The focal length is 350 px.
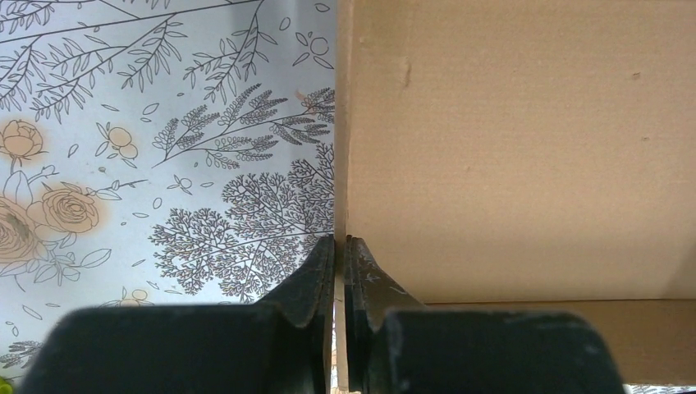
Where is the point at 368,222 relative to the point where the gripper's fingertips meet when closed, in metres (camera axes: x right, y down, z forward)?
(0.013, -0.007, 0.053)

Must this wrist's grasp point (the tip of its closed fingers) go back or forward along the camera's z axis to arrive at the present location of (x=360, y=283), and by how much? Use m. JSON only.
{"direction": "back", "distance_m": 0.058}

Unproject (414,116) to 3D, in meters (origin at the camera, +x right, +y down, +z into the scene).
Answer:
(0.033, -0.042, 0.178)

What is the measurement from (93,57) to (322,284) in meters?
0.151

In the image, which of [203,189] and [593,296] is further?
[593,296]

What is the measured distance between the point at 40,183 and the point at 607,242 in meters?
0.326

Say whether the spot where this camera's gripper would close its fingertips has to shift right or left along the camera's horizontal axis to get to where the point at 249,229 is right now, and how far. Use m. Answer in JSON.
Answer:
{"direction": "left", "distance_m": 0.055}

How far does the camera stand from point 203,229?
19.6cm

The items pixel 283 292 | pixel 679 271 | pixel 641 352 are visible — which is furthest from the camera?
pixel 679 271

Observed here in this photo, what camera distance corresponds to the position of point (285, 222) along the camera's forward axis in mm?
199

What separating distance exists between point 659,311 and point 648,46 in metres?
0.176

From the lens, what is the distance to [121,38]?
15.3 centimetres

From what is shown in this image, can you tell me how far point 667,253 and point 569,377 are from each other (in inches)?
10.78

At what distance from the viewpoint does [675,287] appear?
0.239 metres

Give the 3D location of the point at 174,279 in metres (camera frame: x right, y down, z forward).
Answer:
(-0.104, 0.047, 0.208)

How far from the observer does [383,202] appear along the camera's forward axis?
198 mm

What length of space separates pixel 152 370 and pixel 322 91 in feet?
0.515

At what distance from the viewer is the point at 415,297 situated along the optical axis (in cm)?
22.9

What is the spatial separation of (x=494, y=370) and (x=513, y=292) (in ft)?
0.758

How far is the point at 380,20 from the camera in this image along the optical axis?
157 mm

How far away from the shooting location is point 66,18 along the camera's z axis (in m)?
0.148

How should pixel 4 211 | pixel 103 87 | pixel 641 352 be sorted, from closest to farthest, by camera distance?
pixel 103 87
pixel 4 211
pixel 641 352

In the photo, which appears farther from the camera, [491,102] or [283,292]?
[491,102]

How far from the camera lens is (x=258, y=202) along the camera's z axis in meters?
0.193

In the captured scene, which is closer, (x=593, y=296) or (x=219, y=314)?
(x=219, y=314)

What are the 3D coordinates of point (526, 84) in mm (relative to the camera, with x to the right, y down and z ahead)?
(89, -58, 176)

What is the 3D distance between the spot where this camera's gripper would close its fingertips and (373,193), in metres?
0.053
